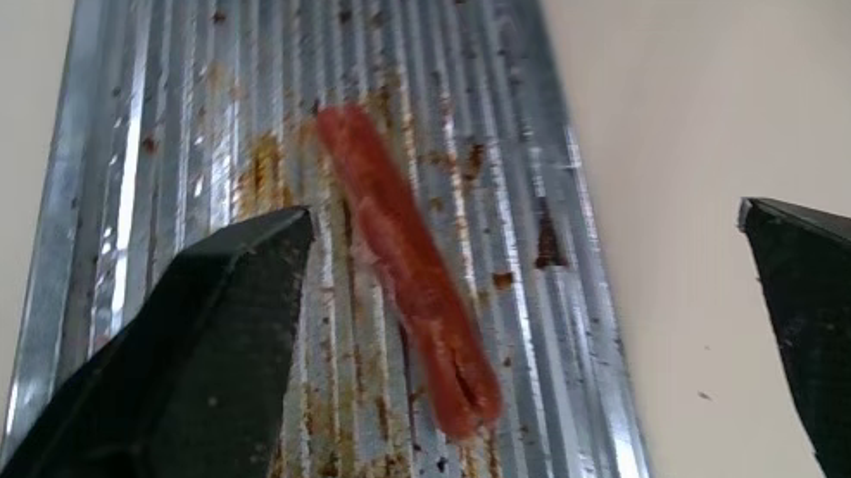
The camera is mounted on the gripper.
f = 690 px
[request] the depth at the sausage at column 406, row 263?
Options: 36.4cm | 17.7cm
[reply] 17.7cm
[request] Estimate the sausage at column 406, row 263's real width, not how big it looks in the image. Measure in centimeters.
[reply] 1.7cm
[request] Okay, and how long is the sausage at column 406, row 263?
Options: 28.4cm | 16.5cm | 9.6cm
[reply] 9.6cm
